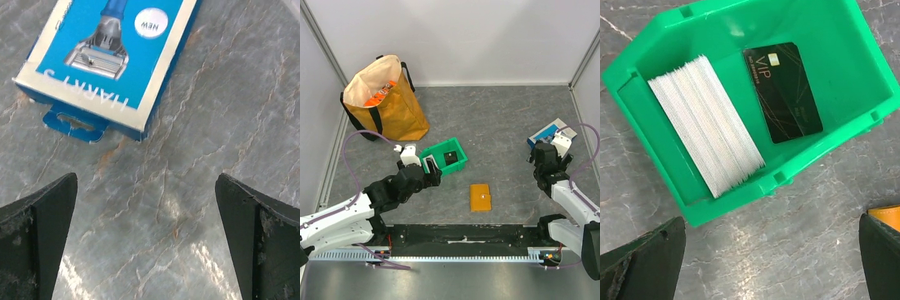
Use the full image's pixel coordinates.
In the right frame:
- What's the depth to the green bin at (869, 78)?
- about 24.6 cm
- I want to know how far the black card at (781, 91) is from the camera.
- about 28.9 cm
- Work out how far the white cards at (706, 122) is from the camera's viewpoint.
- about 20.6 cm
